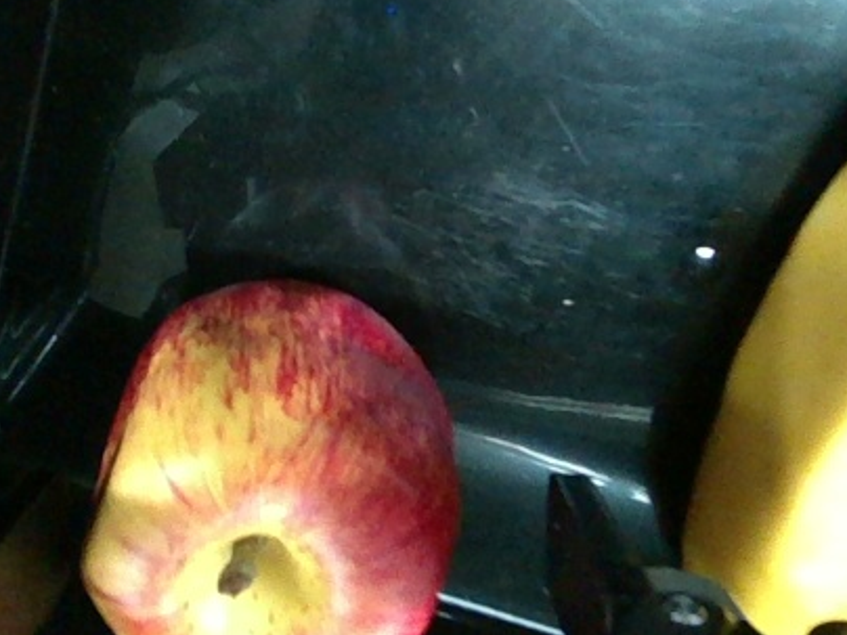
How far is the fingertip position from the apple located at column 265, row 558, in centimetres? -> My estimate: 3.5 cm.
